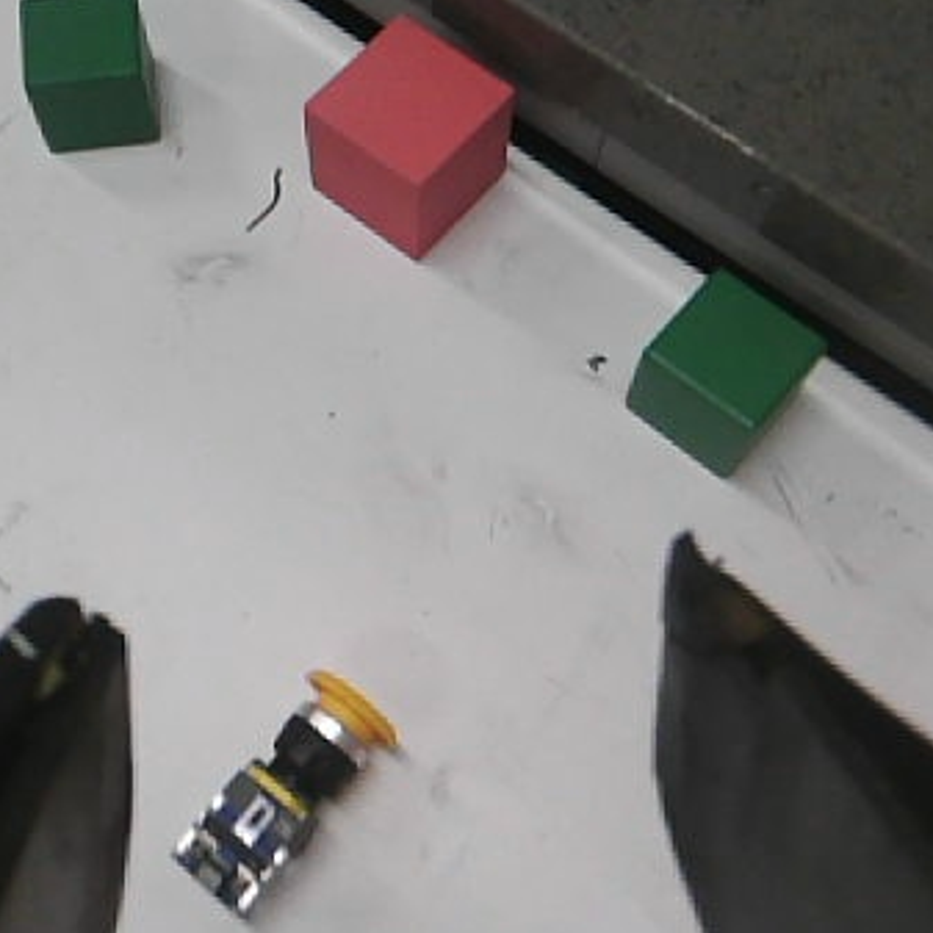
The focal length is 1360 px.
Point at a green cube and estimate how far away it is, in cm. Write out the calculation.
Location: (732, 358)
Edge pixels: (671, 436), (770, 303)
Size in the image = √((770 − 671)² + (436 − 303)²) = 166 px
True size ≈ 6.2 cm
Depth = focal length × true size / size in the image = 1360 × 6.2 / 166 = 50.8 cm
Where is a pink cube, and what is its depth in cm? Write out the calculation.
Location: (405, 131)
Edge pixels: (350, 212), (463, 55)
Size in the image = √((463 − 350)² + (212 − 55)²) = 193 px
True size ≈ 7.9 cm
Depth = focal length × true size / size in the image = 1360 × 7.9 / 193 = 55.7 cm
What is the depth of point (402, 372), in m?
0.539
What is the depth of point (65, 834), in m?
0.097
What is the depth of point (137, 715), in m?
0.482
